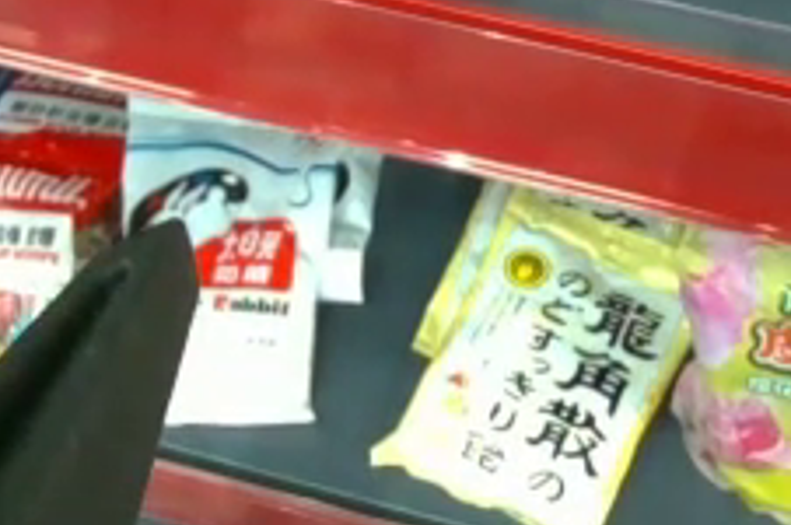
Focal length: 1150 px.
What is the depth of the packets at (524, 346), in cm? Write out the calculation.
True span ≈ 14.4 cm
Opposite edges: (430, 305), (660, 407)
Apparent span = √((660 - 430)² + (407 - 305)²) = 252 px
Depth = focal length × true span / apparent span = 1150 × 14.4 / 252 = 65.7 cm
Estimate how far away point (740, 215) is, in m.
0.260
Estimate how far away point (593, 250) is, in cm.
66.7
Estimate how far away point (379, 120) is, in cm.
26.8
